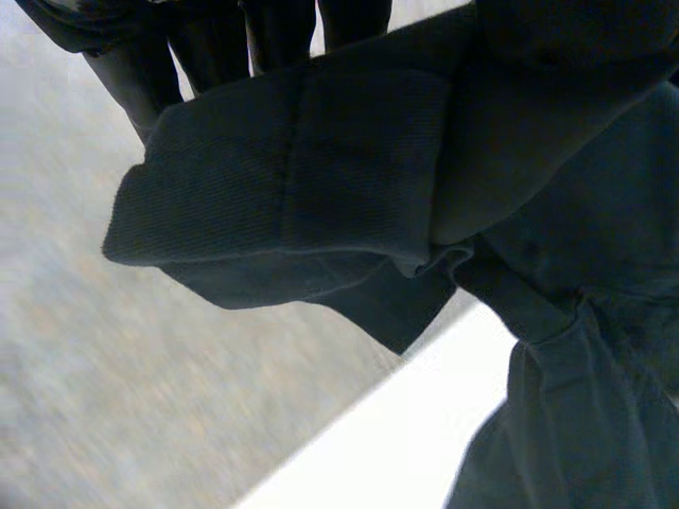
**If you stretched a string from the point at (87,318) straight to the point at (77,143), how long would it be?
A: 0.26 metres B: 0.13 metres**
A

**which of the point at (351,372) and the point at (77,143) does the camera see from farther away
A: the point at (77,143) B: the point at (351,372)**
B

**Let me know the depth of the point at (61,243).
A: 0.60 metres B: 1.27 metres**
A

**Any idea how far the point at (351,372) is from the point at (320,335)?
A: 0.14 metres B: 0.09 metres**
B

**The point at (222,381) — depth?
A: 0.20 metres B: 0.36 metres C: 0.67 metres D: 1.23 metres**
C

**Need to know how much deeper the point at (320,335) is than the point at (87,318).
A: 0.07 metres B: 0.12 metres**
B

**In this picture, how far from the camera is the point at (28,150)?
A: 0.59 metres B: 0.30 metres**
A

